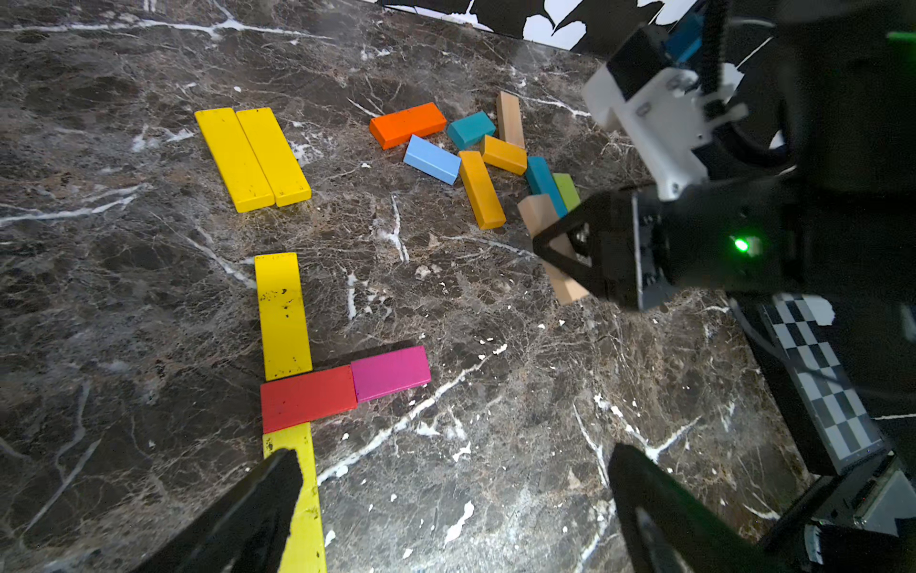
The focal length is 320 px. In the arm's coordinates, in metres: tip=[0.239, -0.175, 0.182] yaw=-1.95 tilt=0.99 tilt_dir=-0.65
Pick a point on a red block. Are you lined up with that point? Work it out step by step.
Red block: pixel (310, 397)
Where the gripper would land if lowered straight down: (364, 455)
Offset right in the picture ≈ -0.042 m
Offset up in the picture ≈ 0.034 m
Picture right, in the arm's axes = (cos(yaw), sin(yaw)) = (cos(-1.95), sin(-1.95)) = (-0.370, -0.929)
Picture up, in the arm's axes = (-sin(yaw), cos(yaw)) = (0.929, -0.370)
Move = offset right × picture right + offset up × picture up = -0.042 × (-0.370, -0.929) + 0.034 × (0.929, -0.370) = (0.047, 0.026) m
New position = tip + move = (0.239, -0.175) + (0.047, 0.026) = (0.286, -0.149) m
Distance to move = √(0.047² + 0.026²) = 0.054 m
Lined up (within 0.02 m)? 0.054 ≥ 0.02, so no
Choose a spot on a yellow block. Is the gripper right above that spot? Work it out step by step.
Yellow block: pixel (227, 142)
Where the gripper would land if lowered straight down: (364, 455)
Offset right in the picture ≈ -0.142 m
Offset up in the picture ≈ 0.221 m
Picture right, in the arm's axes = (cos(yaw), sin(yaw)) = (cos(-1.95), sin(-1.95)) = (-0.370, -0.929)
Picture up, in the arm's axes = (-sin(yaw), cos(yaw)) = (0.929, -0.370)
Move = offset right × picture right + offset up × picture up = -0.142 × (-0.370, -0.929) + 0.221 × (0.929, -0.370) = (0.258, 0.050) m
New position = tip + move = (0.239, -0.175) + (0.258, 0.050) = (0.497, -0.125) m
Distance to move = √(0.258² + 0.050²) = 0.263 m
Lined up (within 0.02 m)? 0.263 ≥ 0.02, so no
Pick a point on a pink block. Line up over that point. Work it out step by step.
Pink block: pixel (389, 373)
Where the gripper would land if lowered straight down: (364, 455)
Offset right in the picture ≈ 0.011 m
Offset up in the picture ≈ 0.053 m
Picture right, in the arm's axes = (cos(yaw), sin(yaw)) = (cos(-1.95), sin(-1.95)) = (-0.370, -0.929)
Picture up, in the arm's axes = (-sin(yaw), cos(yaw)) = (0.929, -0.370)
Move = offset right × picture right + offset up × picture up = 0.011 × (-0.370, -0.929) + 0.053 × (0.929, -0.370) = (0.045, -0.030) m
New position = tip + move = (0.239, -0.175) + (0.045, -0.030) = (0.284, -0.205) m
Distance to move = √(0.045² + (-0.030)²) = 0.054 m
Lined up before moving (within 0.02 m)? 0.054 ≥ 0.02, so no
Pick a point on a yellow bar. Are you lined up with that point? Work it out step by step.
Yellow bar: pixel (284, 333)
Where the gripper would land if lowered straight down: (364, 455)
Offset right in the picture ≈ -0.067 m
Offset up in the picture ≈ 0.074 m
Picture right, in the arm's axes = (cos(yaw), sin(yaw)) = (cos(-1.95), sin(-1.95)) = (-0.370, -0.929)
Picture up, in the arm's axes = (-sin(yaw), cos(yaw)) = (0.929, -0.370)
Move = offset right × picture right + offset up × picture up = -0.067 × (-0.370, -0.929) + 0.074 × (0.929, -0.370) = (0.094, 0.035) m
New position = tip + move = (0.239, -0.175) + (0.094, 0.035) = (0.333, -0.140) m
Distance to move = √(0.094² + 0.035²) = 0.100 m
Lined up (within 0.02 m)? 0.100 ≥ 0.02, so no
